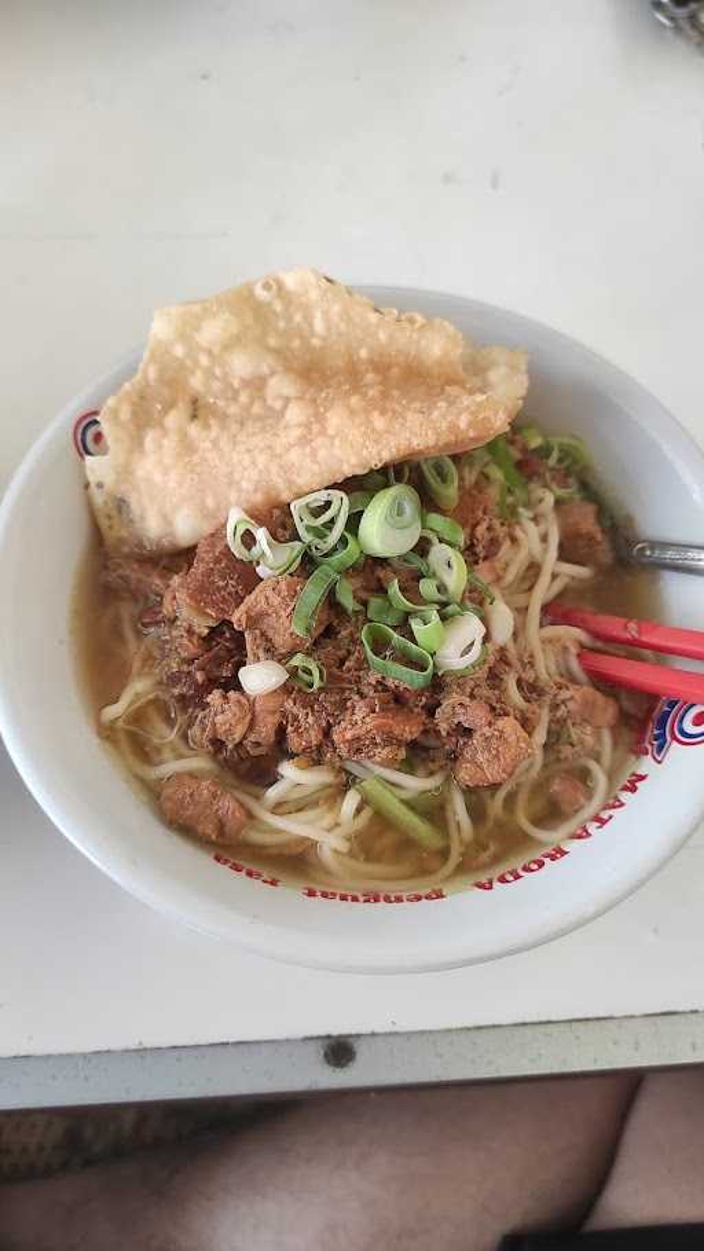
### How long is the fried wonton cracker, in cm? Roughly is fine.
Somewhere around 12 cm.

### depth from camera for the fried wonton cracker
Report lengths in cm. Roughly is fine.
35 cm.

